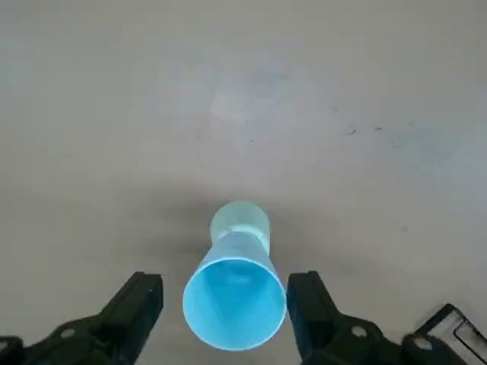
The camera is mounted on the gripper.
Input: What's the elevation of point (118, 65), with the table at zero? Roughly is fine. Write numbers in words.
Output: zero centimetres
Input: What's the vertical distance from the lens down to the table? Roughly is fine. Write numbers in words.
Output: thirty-seven centimetres
